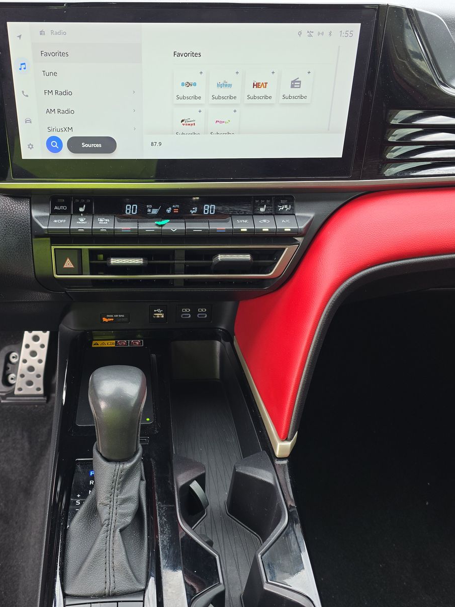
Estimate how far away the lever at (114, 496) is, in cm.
42.0
